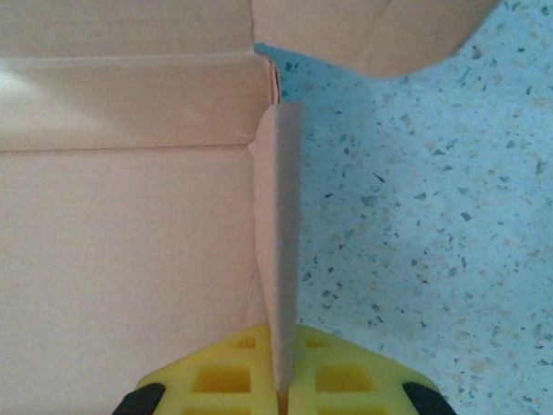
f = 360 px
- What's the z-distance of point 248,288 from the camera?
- roughly 115 millimetres
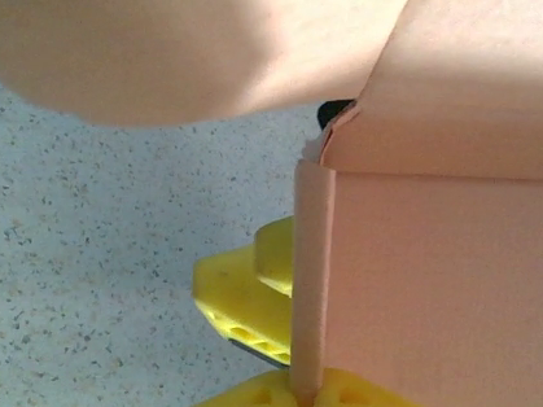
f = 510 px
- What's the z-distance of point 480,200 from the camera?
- roughly 122 millimetres
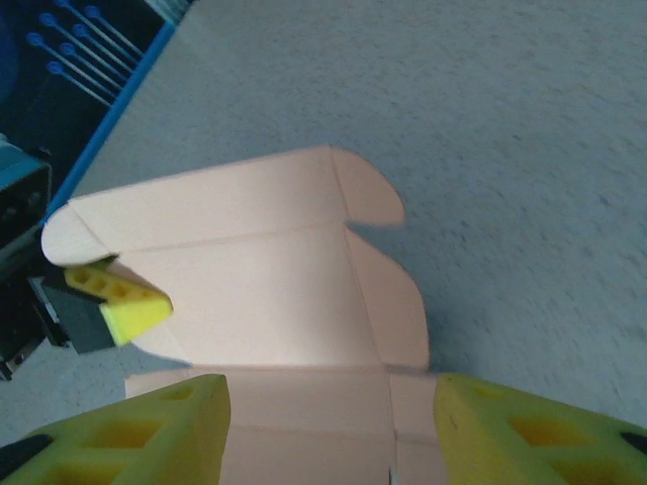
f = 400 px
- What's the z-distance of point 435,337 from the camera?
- roughly 245 millimetres
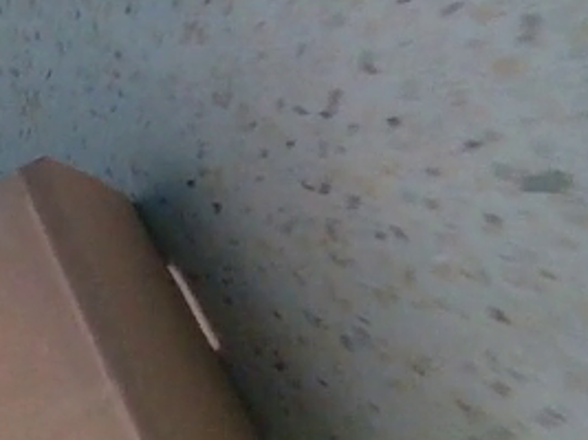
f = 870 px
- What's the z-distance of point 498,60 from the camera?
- roughly 122 millimetres
